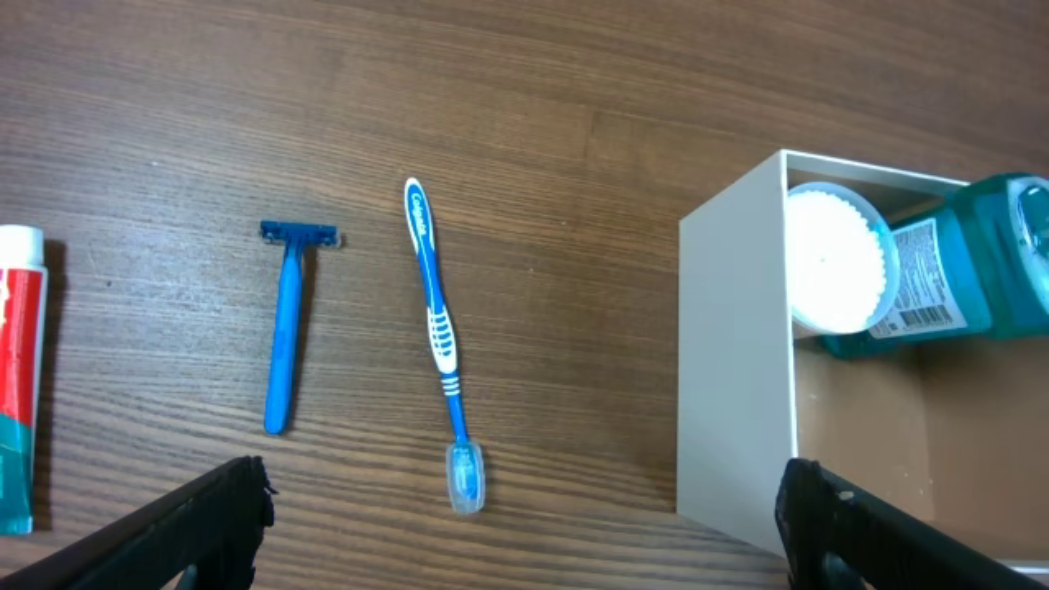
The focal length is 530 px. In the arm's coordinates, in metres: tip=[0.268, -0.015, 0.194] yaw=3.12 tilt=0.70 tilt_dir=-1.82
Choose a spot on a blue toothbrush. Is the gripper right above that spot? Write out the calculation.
Blue toothbrush: at (464, 461)
Going straight down, the gripper lands at: (452, 440)
Offset right in the image: about 0.006 m
Offset up in the image: about -0.010 m
Image right, in the arm's axes = (cos(yaw), sin(yaw)) = (cos(3.12), sin(3.12)) = (-1.000, 0.022)
Image up, in the arm's axes = (-sin(yaw), cos(yaw)) = (-0.022, -1.000)
Move = offset right * image right + offset up * image up = 0.006 * (-1.000, 0.022) + (-0.010) * (-0.022, -1.000) = (-0.006, 0.010) m
Goal = tip + move = (0.268, -0.015) + (-0.006, 0.010) = (0.262, -0.005) m
Length of the move = sqrt((-0.006)^2 + 0.010^2) = 0.012 m
Lined up (within 0.02 m)? 0.012 < 0.02, so yes
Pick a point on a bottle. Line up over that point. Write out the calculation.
Bottle: at (971, 245)
Going straight down, the gripper lands at: (452, 440)
Offset right in the image: about 0.235 m
Offset up in the image: about 0.094 m
Image right, in the arm's axes = (cos(yaw), sin(yaw)) = (cos(3.12), sin(3.12)) = (-1.000, 0.022)
Image up, in the arm's axes = (-sin(yaw), cos(yaw)) = (-0.022, -1.000)
Move = offset right * image right + offset up * image up = 0.235 * (-1.000, 0.022) + 0.094 * (-0.022, -1.000) = (-0.237, -0.089) m
Goal = tip + move = (0.268, -0.015) + (-0.237, -0.089) = (0.031, -0.104) m
Length of the move = sqrt((-0.237)^2 + (-0.089)^2) = 0.253 m
Already lined up (within 0.02 m)? 0.253 >= 0.02, so no
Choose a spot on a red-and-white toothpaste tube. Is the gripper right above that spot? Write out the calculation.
Red-and-white toothpaste tube: at (23, 272)
Going straight down, the gripper lands at: (452, 440)
Offset right in the image: about -0.208 m
Offset up in the image: about 0.078 m
Image right, in the arm's axes = (cos(yaw), sin(yaw)) = (cos(3.12), sin(3.12)) = (-1.000, 0.022)
Image up, in the arm's axes = (-sin(yaw), cos(yaw)) = (-0.022, -1.000)
Move = offset right * image right + offset up * image up = -0.208 * (-1.000, 0.022) + 0.078 * (-0.022, -1.000) = (0.206, -0.083) m
Goal = tip + move = (0.268, -0.015) + (0.206, -0.083) = (0.474, -0.098) m
Length of the move = sqrt(0.206^2 + (-0.083)^2) = 0.222 m
Lined up (within 0.02 m)? 0.222 >= 0.02, so no
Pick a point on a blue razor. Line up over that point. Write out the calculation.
Blue razor: at (304, 236)
Going straight down, the gripper lands at: (452, 440)
Offset right in the image: about -0.084 m
Offset up in the image: about 0.107 m
Image right, in the arm's axes = (cos(yaw), sin(yaw)) = (cos(3.12), sin(3.12)) = (-1.000, 0.022)
Image up, in the arm's axes = (-sin(yaw), cos(yaw)) = (-0.022, -1.000)
Move = offset right * image right + offset up * image up = -0.084 * (-1.000, 0.022) + 0.107 * (-0.022, -1.000) = (0.082, -0.109) m
Goal = tip + move = (0.268, -0.015) + (0.082, -0.109) = (0.350, -0.124) m
Length of the move = sqrt(0.082^2 + (-0.109)^2) = 0.136 m
Already lined up (within 0.02 m)? 0.136 >= 0.02, so no
